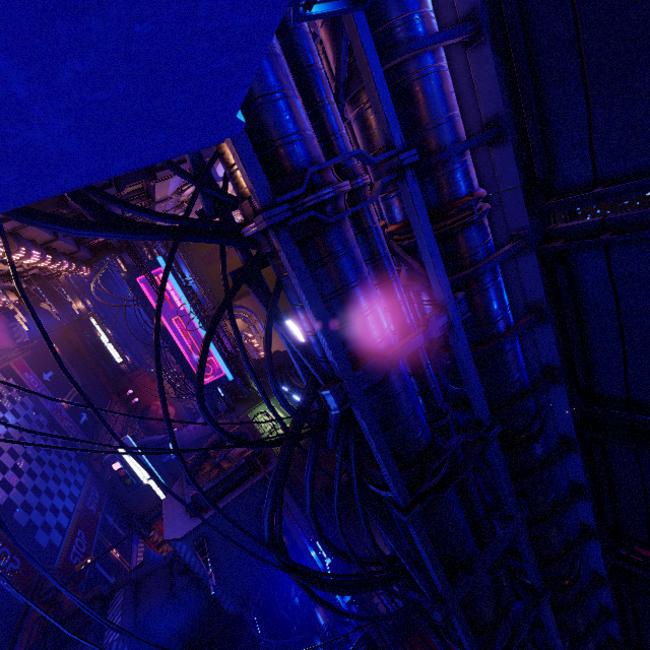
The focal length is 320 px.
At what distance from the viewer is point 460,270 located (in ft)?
19.2

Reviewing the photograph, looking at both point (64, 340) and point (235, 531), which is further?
point (64, 340)

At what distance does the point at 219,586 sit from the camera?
15.9 meters

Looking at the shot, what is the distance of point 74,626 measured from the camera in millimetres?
15508

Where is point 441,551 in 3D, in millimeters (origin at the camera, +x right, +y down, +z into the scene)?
(2271, 4433, 6348)

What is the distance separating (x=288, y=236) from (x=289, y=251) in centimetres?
18

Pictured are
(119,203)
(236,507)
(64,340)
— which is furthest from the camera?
(64,340)

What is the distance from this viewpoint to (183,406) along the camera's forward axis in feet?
181

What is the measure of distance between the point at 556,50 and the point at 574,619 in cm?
1339

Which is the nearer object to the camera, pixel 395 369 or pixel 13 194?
pixel 13 194

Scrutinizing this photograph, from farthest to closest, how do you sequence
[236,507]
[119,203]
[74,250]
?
[74,250] > [236,507] > [119,203]

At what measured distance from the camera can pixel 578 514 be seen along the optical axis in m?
8.54

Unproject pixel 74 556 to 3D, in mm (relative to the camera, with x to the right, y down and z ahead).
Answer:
(-16369, 15107, 21250)

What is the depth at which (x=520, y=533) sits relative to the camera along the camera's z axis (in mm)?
6926

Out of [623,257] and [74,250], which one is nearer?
[623,257]

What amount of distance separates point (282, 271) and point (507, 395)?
17.3 ft

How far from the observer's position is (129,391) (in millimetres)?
50938

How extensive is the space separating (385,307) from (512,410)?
3368mm

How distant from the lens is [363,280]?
488 cm

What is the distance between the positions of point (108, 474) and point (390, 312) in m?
35.6

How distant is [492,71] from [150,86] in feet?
19.5

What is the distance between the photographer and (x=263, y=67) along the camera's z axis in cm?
388

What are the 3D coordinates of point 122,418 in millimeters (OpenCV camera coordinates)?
(-28308, 13125, 45406)
